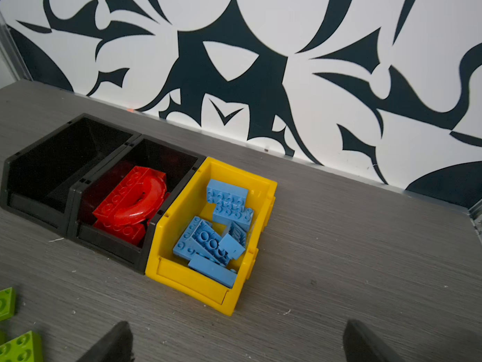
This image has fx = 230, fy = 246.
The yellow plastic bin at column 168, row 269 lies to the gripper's left.
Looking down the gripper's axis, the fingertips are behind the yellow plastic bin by 0.160 meters.
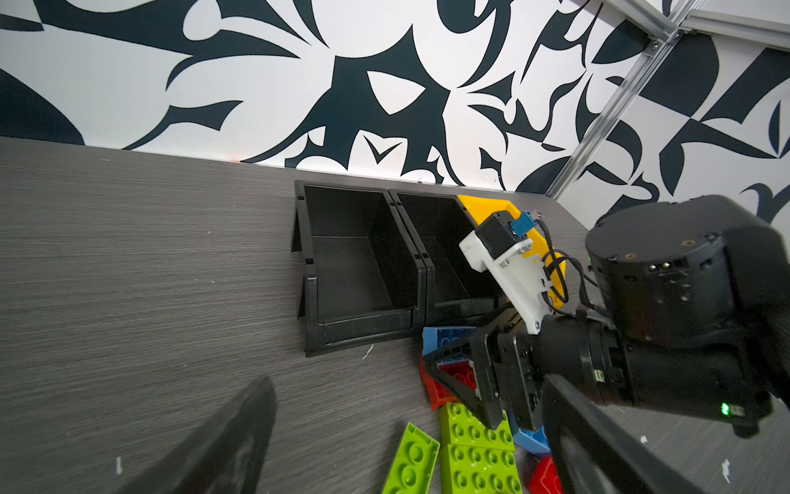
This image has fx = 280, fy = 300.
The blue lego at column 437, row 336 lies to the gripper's right.
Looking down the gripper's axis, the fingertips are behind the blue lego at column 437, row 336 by 0.162 meters.
